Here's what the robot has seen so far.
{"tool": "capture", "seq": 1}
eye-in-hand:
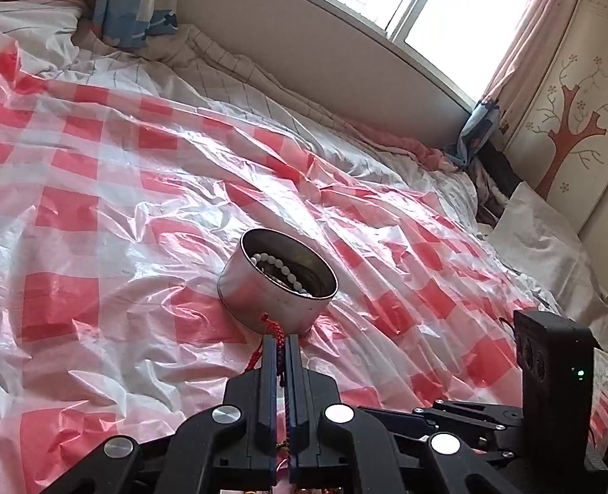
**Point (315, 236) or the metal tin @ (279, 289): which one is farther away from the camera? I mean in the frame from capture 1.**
Point (315, 236).

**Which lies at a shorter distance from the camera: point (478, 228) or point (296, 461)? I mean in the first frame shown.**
Point (296, 461).

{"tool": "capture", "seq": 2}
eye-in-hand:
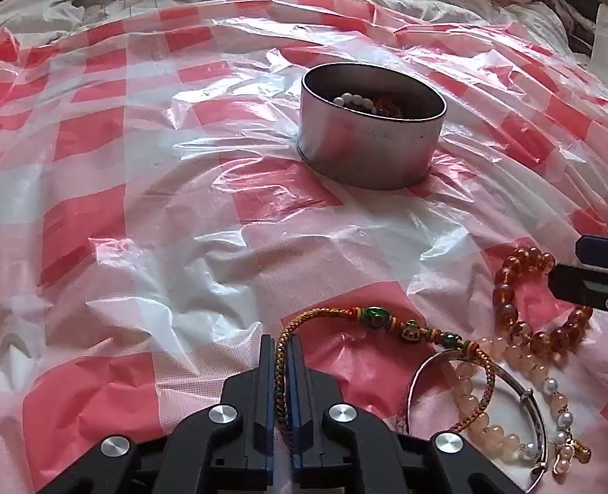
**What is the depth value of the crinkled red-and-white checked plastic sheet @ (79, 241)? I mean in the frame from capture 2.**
0.144 metres.

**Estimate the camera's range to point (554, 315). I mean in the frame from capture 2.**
0.145 metres.

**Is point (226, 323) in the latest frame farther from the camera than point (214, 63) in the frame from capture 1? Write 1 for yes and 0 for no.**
0

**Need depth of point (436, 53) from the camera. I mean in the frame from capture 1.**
1.317 metres.

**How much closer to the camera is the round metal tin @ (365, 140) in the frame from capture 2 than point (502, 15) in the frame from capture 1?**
1.041 metres.

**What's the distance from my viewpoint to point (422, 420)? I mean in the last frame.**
0.108 metres.

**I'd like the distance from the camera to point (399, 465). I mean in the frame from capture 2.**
0.062 metres.

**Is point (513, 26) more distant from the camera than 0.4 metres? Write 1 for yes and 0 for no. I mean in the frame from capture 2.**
1

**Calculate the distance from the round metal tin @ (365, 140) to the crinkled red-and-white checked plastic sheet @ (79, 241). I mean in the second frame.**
0.159 metres.

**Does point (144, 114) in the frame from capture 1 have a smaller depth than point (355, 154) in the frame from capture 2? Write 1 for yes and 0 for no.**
0

